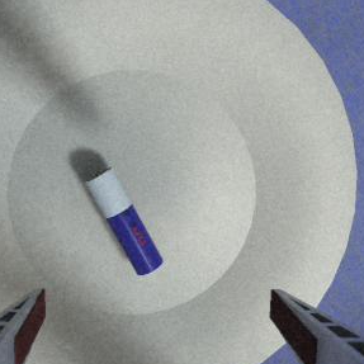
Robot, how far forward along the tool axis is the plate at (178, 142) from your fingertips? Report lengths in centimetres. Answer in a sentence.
The gripper's remaining advance to be level with the plate at (178, 142) is 9.3 centimetres.
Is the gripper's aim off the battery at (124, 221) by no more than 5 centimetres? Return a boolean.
True
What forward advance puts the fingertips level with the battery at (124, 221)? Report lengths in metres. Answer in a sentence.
In the pointing direction, the distance still to close between the jaws and the battery at (124, 221) is 0.075 metres.
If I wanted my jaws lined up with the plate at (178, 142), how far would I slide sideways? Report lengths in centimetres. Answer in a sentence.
To line the gripper up with the plate at (178, 142), it needs to move 1.7 centimetres to the right.
